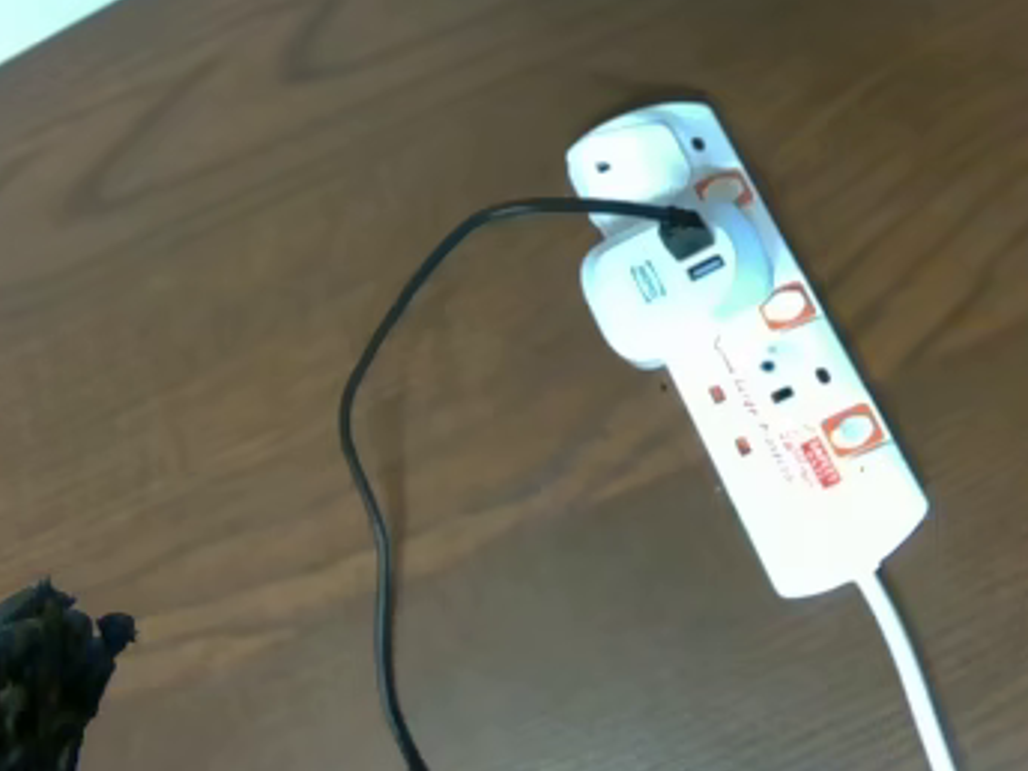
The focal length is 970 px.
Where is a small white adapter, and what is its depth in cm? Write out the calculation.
Pixel: (703, 303)
Endpoints: (604, 124), (946, 744)
Apparent span = √((946 − 604)² + (744 − 124)²) = 708 px
Real span ≈ 27.6 cm
Depth = focal length × real span ÷ apparent span = 970 × 27.6 ÷ 708 = 37.8 cm
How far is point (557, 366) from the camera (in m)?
0.429
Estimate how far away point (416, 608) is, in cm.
41.8
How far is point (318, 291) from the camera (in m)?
0.466
